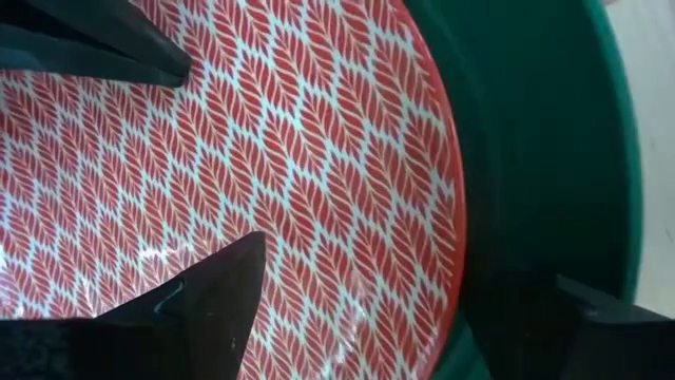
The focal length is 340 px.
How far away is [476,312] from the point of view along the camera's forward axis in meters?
0.091

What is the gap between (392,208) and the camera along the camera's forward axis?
10.4cm

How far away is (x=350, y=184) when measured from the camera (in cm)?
10.6

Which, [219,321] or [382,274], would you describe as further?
[382,274]

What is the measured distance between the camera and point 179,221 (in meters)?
0.122

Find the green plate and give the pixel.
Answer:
[527, 137]

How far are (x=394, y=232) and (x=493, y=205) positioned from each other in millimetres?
29

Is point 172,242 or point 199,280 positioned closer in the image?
point 199,280

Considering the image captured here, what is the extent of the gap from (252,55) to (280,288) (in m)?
0.076

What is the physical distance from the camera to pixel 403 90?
0.328 feet

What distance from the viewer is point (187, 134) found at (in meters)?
0.119

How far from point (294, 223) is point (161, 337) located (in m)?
0.062

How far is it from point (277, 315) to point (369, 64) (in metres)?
0.085

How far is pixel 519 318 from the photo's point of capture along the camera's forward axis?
0.241ft

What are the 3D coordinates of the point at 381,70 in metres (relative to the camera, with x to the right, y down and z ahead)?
(0.013, -0.035, 0.101)

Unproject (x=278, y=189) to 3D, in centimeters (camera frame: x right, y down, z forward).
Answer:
(-1.9, 0.0, 11.2)

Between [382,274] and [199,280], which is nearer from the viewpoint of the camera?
[199,280]

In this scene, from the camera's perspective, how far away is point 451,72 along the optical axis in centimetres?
9.8
